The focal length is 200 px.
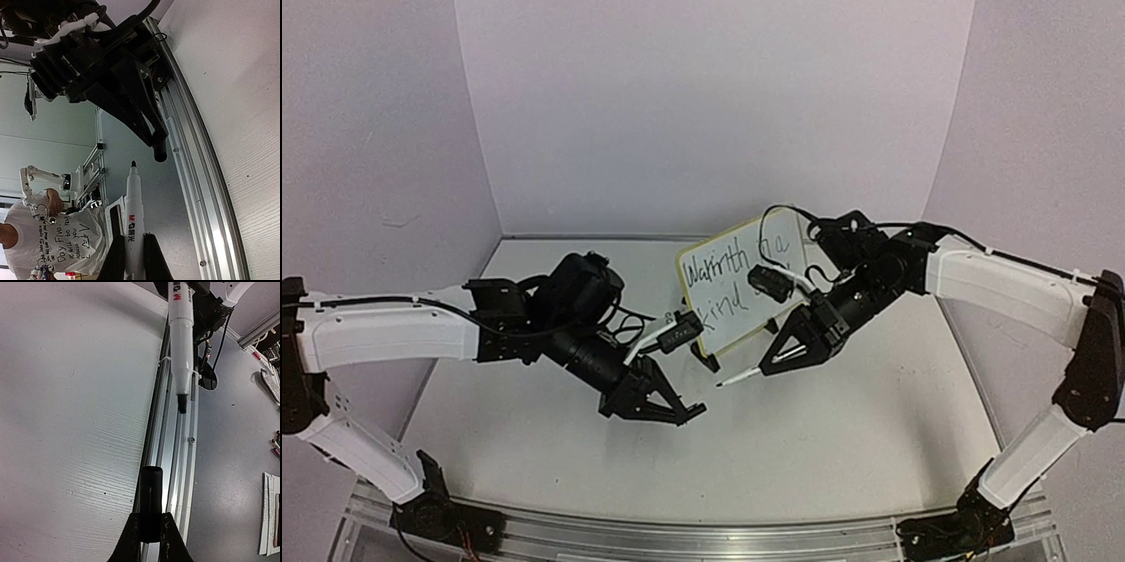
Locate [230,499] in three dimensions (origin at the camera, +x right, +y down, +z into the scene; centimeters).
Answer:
(18.3, 16.0, 35.6)

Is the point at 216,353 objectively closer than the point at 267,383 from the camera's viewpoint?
Yes

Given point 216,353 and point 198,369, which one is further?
point 216,353

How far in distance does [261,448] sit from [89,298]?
0.58 metres

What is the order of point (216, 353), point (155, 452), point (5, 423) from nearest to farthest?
point (5, 423), point (155, 452), point (216, 353)

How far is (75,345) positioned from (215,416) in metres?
0.32

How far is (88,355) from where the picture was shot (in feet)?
1.10

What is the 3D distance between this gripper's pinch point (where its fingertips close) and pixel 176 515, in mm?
225

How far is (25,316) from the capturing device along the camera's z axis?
0.30 m

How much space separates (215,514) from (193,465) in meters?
0.11

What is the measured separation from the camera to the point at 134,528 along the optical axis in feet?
0.26

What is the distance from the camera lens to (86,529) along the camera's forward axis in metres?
0.24

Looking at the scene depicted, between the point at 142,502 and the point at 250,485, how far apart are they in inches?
16.45

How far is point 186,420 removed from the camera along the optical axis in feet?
1.20

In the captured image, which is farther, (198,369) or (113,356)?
(198,369)

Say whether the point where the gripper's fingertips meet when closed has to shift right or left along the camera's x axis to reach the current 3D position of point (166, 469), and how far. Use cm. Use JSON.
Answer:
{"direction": "right", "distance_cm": 3.7}

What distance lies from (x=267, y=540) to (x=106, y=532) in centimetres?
40.5

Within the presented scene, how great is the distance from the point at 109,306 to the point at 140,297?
11.8 cm

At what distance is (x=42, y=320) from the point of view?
31.4 cm

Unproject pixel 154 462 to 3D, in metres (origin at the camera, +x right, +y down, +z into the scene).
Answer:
(0.022, 0.064, 0.310)

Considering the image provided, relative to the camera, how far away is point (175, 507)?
296 mm

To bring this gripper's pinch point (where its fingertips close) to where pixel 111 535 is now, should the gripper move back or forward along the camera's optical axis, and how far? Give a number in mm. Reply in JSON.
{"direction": "forward", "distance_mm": 155}

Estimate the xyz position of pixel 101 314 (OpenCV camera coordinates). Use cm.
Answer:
(-8.6, -23.1, 38.4)

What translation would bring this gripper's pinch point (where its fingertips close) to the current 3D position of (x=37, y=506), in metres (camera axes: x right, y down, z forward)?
(-0.142, 0.060, 0.126)

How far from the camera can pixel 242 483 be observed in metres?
0.39

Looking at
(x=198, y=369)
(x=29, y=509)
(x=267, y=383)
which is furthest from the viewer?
(x=267, y=383)

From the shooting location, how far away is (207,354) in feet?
1.49
